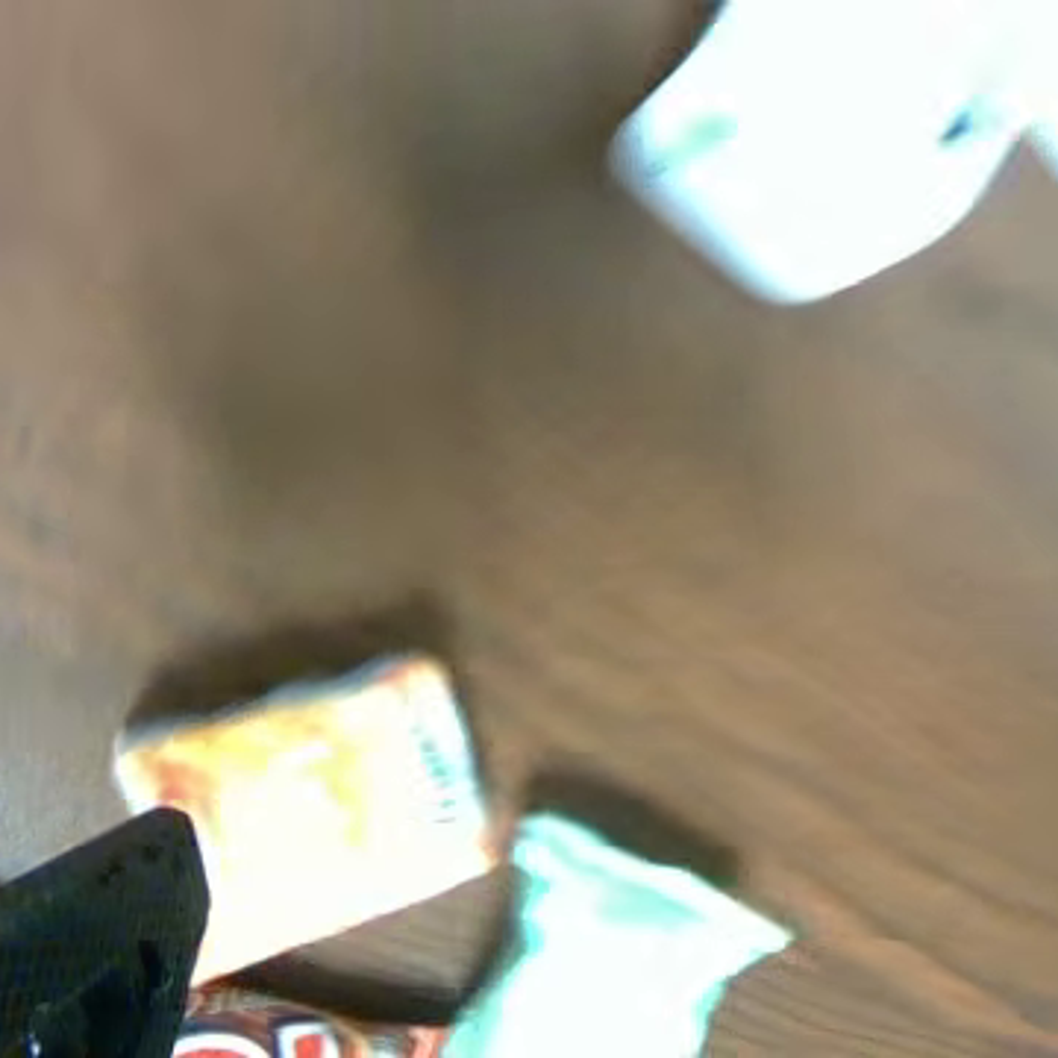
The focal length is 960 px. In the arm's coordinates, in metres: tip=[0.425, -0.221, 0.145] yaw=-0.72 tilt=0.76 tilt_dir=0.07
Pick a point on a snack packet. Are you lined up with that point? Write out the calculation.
Snack packet: at (321, 780)
Where the gripper would land, going straight down: (291, 702)
Offset right in the picture ≈ 0.007 m
Offset up in the picture ≈ -0.017 m
Picture right, in the arm's axes = (cos(yaw), sin(yaw)) = (cos(-0.72), sin(-0.72)) = (0.752, -0.659)
Picture up, in the arm's axes = (-sin(yaw), cos(yaw)) = (0.659, 0.752)
Move = offset right * picture right + offset up * picture up = 0.007 * (0.752, -0.659) + (-0.017) * (0.659, 0.752) = (-0.006, -0.017) m
Target = tip + move = (0.425, -0.221) + (-0.006, -0.017) = (0.419, -0.238) m
Distance to move = sqrt((-0.006)^2 + (-0.017)^2) = 0.018 m
Lined up (within 0.02 m)? 0.018 < 0.02, so yes
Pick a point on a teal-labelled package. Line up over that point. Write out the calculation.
Teal-labelled package: at (633, 944)
Where the gripper would land, going straight down: (291, 702)
Offset right in the picture ≈ 0.088 m
Offset up in the picture ≈ -0.068 m
Picture right, in the arm's axes = (cos(yaw), sin(yaw)) = (cos(-0.72), sin(-0.72)) = (0.752, -0.659)
Picture up, in the arm's axes = (-sin(yaw), cos(yaw)) = (0.659, 0.752)
Move = offset right * picture right + offset up * picture up = 0.088 * (0.752, -0.659) + (-0.068) * (0.659, 0.752) = (0.021, -0.109) m
Target = tip + move = (0.425, -0.221) + (0.021, -0.109) = (0.446, -0.330) m
Distance to move = sqrt(0.021^2 + (-0.109)^2) = 0.111 m
Lined up before the move (within 0.02 m)? 0.111 >= 0.02, so no
